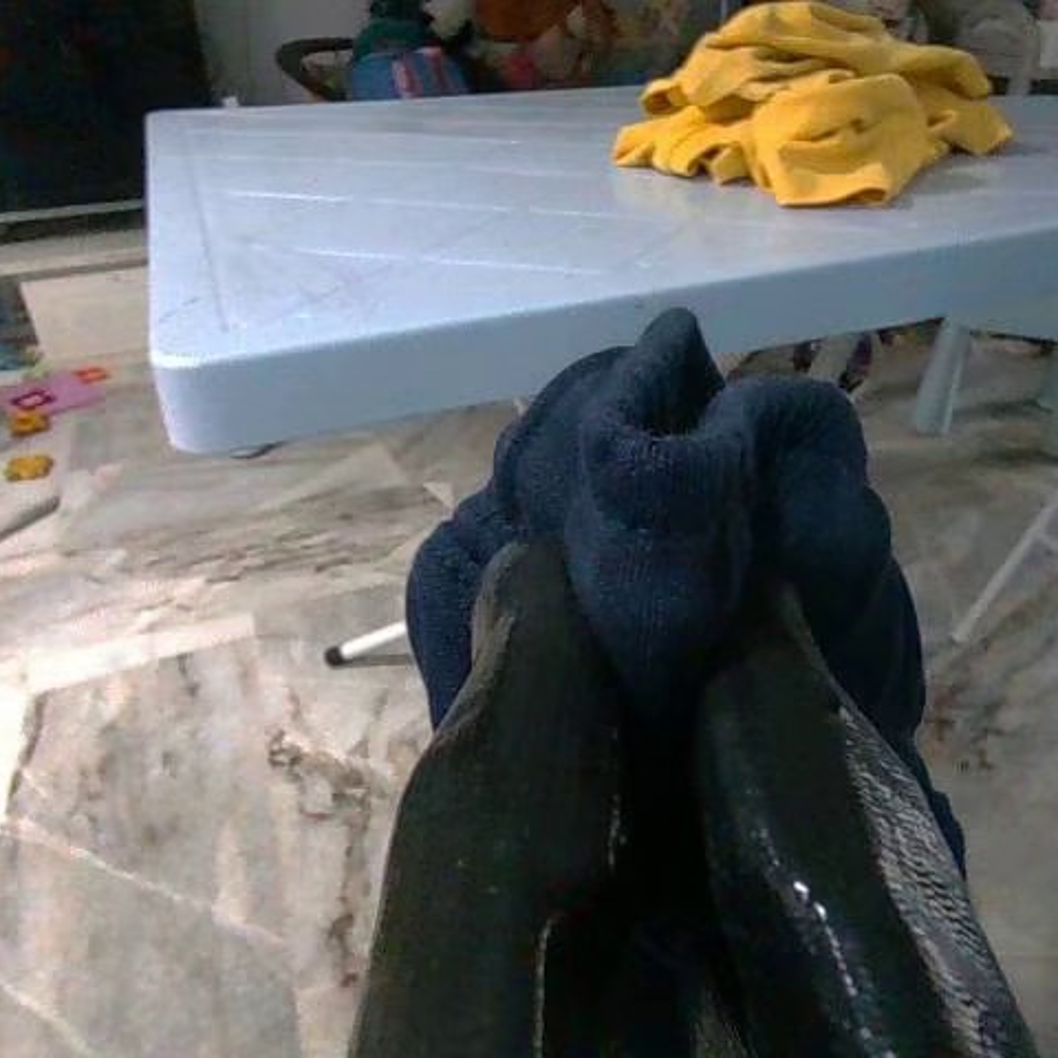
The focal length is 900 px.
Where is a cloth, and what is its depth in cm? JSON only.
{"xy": [801, 100], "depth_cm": 54.1}
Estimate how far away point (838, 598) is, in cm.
8.9
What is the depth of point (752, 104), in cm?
57.6
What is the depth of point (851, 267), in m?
0.452
